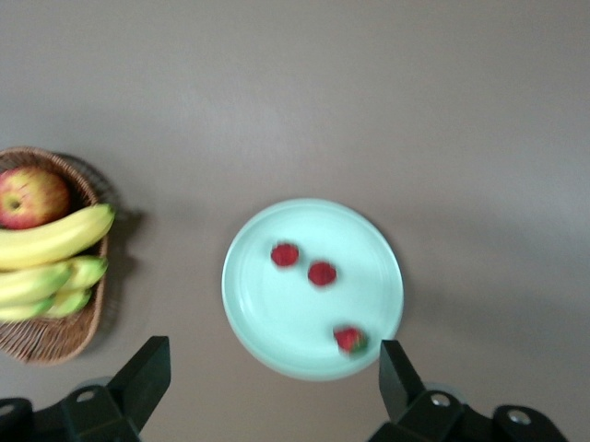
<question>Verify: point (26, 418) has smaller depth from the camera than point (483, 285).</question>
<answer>Yes.</answer>
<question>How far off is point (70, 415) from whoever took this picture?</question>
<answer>3.7 inches.</answer>
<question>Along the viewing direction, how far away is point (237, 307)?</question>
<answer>16.4 inches.</answer>
